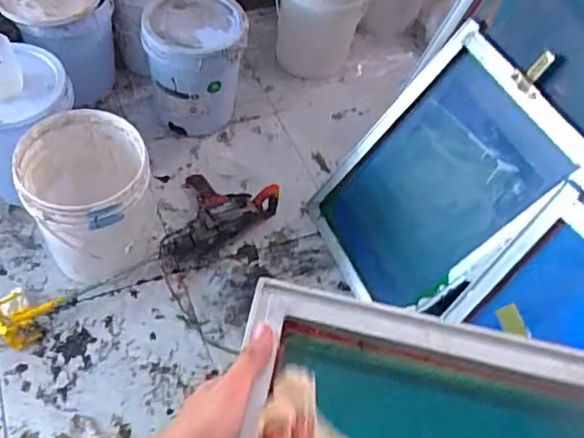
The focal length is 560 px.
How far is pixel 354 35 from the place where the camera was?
191.4 cm

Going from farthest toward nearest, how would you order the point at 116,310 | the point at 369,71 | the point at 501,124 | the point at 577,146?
the point at 369,71 > the point at 116,310 > the point at 501,124 > the point at 577,146

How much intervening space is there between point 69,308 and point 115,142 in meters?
0.467

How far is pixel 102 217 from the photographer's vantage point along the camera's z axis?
48.52 inches

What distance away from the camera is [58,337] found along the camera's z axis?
142.3 cm

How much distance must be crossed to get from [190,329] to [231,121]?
772 millimetres

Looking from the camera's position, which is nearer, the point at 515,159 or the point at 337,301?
the point at 337,301

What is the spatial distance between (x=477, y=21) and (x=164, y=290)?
103.9 cm

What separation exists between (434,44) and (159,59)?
0.814m

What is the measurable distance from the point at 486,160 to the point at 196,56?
0.823m

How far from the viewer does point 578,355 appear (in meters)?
0.416

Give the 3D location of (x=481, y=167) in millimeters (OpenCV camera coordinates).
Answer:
(428, -118, 1319)

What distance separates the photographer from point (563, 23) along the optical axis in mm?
1154

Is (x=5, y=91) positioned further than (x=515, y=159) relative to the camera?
Yes

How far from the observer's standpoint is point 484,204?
4.282 feet

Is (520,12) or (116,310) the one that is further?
(116,310)

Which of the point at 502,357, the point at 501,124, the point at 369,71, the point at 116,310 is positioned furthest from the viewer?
the point at 369,71

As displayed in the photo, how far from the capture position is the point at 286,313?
1.372 feet

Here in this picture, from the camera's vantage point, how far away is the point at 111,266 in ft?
5.022

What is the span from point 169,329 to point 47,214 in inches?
18.56

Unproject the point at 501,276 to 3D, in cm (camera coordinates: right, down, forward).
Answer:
(39.9, 11.0, 111.5)

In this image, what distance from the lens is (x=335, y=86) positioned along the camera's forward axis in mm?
2048

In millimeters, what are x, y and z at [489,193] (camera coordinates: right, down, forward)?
(438, -57, 1298)
